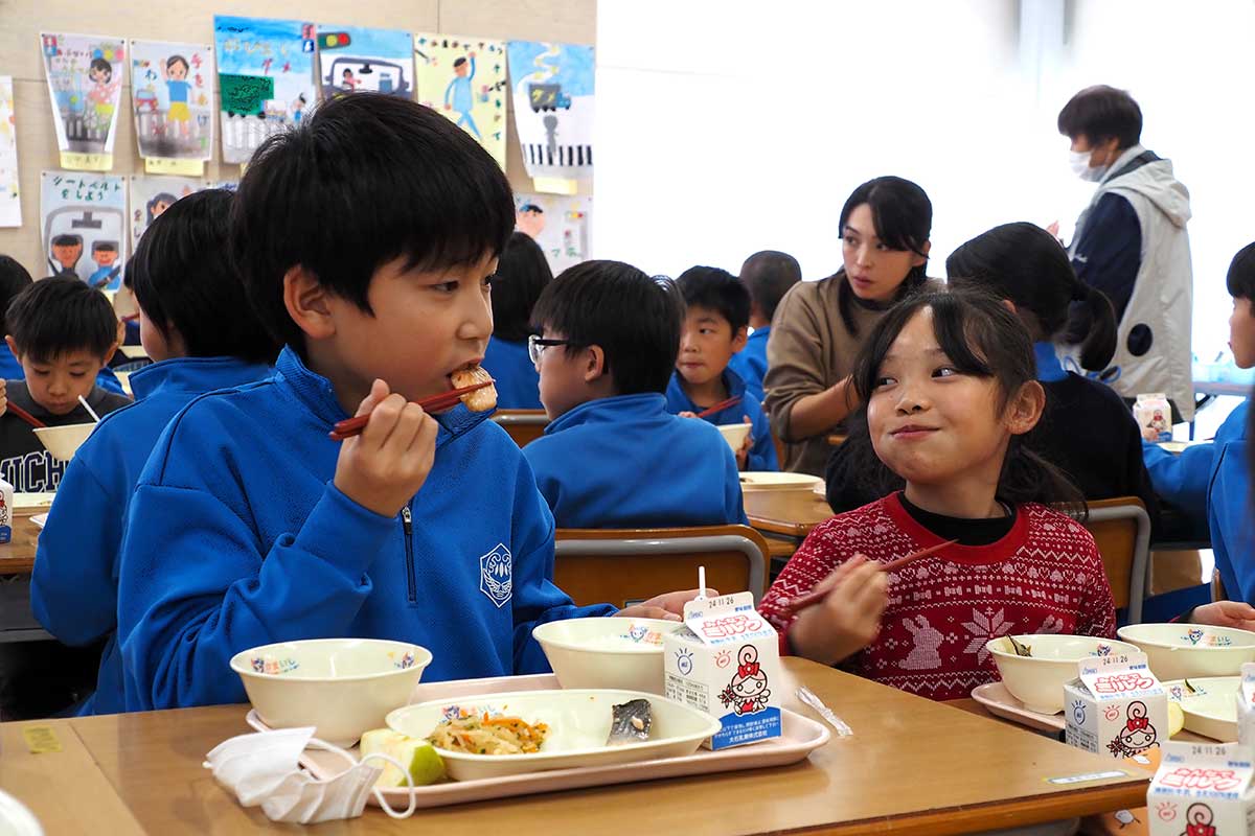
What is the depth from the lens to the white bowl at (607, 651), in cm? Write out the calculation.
Edges: (533, 634), (663, 644)
True size parallel to the image plane ~ 10.6 cm
Size in the image = sqrt((663 - 533)**2 + (644 - 634)**2) = 130 px
Focal length ~ 1330 px
Depth = focal length * true size / size in the image = 1330 * 10.6 / 130 = 108.4 cm
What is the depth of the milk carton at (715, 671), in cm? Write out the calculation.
Edges: (722, 596), (722, 750)
True size parallel to the image plane ~ 11.7 cm
Size in the image = 750 - 596 = 154 px
Depth = focal length * true size / size in the image = 1330 * 11.7 / 154 = 101.0 cm
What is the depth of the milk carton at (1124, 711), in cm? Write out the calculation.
Edges: (1064, 705), (1169, 705)
True size parallel to the image plane ~ 8.6 cm
Size in the image = 1169 - 1064 = 105 px
Depth = focal length * true size / size in the image = 1330 * 8.6 / 105 = 108.9 cm
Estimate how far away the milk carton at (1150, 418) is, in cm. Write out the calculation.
Edges: (1152, 393), (1152, 442)
True size parallel to the image plane ~ 14.1 cm
Size in the image = 442 - 393 = 49 px
Depth = focal length * true size / size in the image = 1330 * 14.1 / 49 = 382.7 cm
